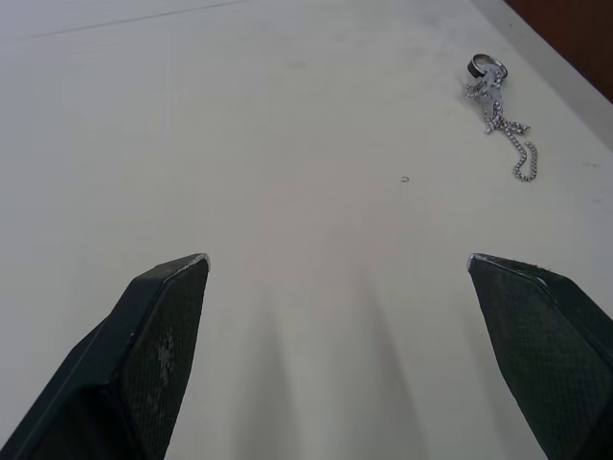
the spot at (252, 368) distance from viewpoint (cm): 13.5
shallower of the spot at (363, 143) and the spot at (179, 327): spot at (179, 327)
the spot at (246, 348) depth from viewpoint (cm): 13.9
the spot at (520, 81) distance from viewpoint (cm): 21.1
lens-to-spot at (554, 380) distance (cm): 6.8
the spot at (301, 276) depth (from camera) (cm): 15.5
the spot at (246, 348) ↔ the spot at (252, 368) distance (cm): 0.8
